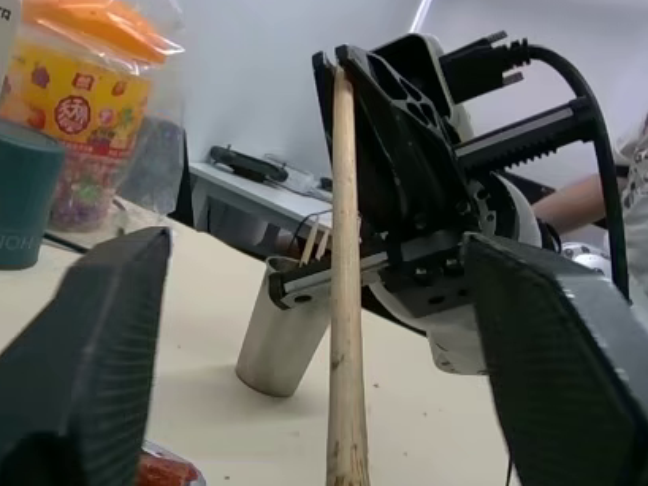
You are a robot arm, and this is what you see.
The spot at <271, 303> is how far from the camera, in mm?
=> 426 millimeters
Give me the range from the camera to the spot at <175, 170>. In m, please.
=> 0.670 meters
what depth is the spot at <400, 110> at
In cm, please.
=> 19.8 centimeters
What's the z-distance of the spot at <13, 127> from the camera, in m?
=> 0.466 meters
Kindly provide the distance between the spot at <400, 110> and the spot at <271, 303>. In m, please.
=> 0.250 meters
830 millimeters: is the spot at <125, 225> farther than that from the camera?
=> Nope
